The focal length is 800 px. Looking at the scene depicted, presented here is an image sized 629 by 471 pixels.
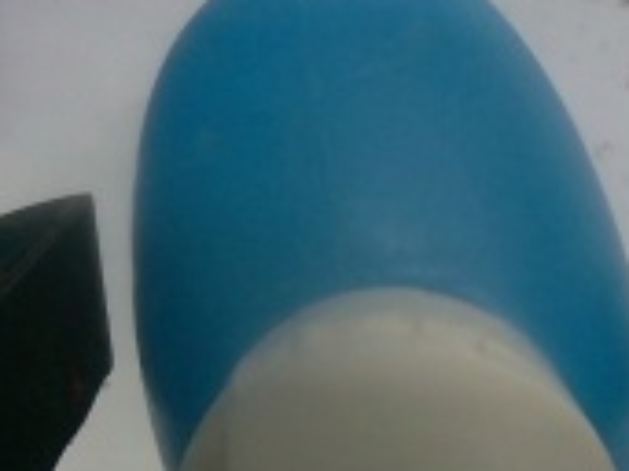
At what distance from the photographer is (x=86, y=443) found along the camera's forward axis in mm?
261

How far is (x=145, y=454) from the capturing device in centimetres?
26.0

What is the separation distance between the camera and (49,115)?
0.244 metres

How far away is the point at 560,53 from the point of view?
8.86 inches

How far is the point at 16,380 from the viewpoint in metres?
0.079

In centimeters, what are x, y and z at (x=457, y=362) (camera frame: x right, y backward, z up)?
(1.0, -5.5, -0.9)

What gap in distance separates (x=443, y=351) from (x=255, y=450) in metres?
0.014

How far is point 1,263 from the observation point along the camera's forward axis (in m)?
0.080

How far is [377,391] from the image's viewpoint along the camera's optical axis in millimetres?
54

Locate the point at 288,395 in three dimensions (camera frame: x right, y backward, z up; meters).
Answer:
(-0.002, -0.054, -0.010)

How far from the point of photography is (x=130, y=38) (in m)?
0.237

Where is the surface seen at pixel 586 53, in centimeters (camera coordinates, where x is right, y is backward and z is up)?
(7.9, -22.4, 5.3)

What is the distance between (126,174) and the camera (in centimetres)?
24.6
